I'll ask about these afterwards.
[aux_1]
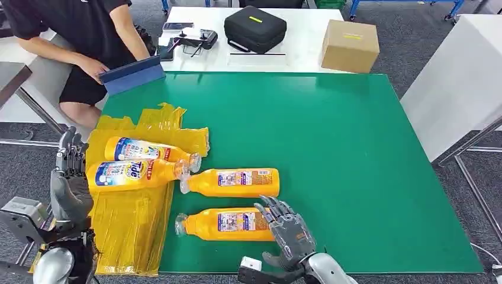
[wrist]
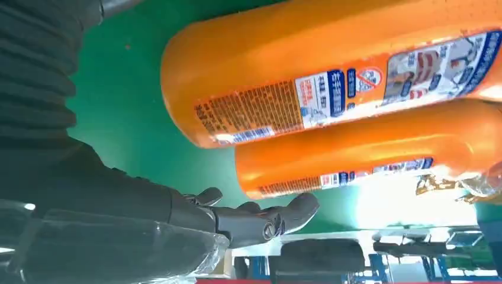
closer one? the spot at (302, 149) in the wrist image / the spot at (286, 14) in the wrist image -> The spot at (286, 14) in the wrist image, it seems.
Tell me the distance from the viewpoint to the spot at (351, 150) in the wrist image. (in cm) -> That's 20.3 centimeters.
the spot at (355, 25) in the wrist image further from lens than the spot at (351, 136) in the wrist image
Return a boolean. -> False
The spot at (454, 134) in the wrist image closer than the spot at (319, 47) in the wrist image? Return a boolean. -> False
